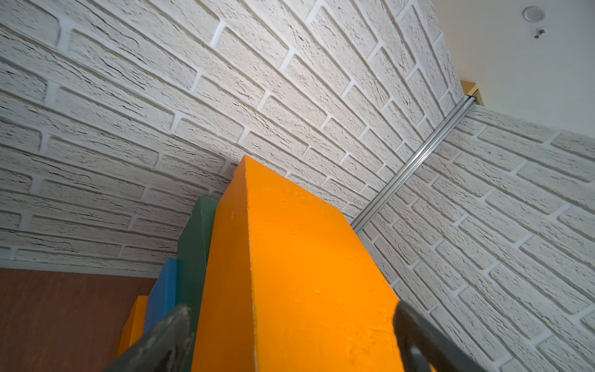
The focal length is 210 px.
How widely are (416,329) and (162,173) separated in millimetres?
553

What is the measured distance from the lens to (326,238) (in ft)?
0.989

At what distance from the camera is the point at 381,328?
0.218 m

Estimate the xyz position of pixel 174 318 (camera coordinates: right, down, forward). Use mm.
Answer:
(-47, 47, 82)

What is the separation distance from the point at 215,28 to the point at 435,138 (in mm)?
748

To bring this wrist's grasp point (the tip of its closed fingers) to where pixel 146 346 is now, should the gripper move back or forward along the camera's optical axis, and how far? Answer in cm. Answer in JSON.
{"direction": "back", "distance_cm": 2.7}

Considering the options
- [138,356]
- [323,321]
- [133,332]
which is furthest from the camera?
[133,332]

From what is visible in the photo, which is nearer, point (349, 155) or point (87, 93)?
point (87, 93)

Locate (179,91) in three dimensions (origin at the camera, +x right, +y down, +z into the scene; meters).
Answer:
(-0.225, -0.185, 0.413)

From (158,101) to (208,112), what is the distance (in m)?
0.092

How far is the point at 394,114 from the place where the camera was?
633 mm

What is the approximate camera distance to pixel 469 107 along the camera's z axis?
702 millimetres

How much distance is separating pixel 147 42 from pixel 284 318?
45.7 cm

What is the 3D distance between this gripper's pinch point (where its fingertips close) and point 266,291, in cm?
8.3

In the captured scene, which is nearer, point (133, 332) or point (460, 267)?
point (133, 332)

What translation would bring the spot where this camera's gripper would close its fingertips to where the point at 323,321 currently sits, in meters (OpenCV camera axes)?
(0.026, 0.053, 0.084)

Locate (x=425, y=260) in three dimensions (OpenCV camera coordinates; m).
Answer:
(0.427, 0.209, 0.672)

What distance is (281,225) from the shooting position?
9.92 inches

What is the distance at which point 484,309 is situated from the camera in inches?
21.22

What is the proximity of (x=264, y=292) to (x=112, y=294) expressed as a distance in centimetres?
56.3

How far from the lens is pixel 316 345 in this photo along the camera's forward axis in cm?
15.7

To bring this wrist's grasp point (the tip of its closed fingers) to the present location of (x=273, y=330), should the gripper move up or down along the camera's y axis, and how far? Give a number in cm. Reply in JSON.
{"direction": "down", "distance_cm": 4.2}

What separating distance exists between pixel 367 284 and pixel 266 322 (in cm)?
17.5

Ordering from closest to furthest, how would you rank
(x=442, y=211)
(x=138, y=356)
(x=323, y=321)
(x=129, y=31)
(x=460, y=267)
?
1. (x=138, y=356)
2. (x=323, y=321)
3. (x=129, y=31)
4. (x=460, y=267)
5. (x=442, y=211)

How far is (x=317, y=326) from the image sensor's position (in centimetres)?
17.1

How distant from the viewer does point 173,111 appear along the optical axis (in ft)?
1.407
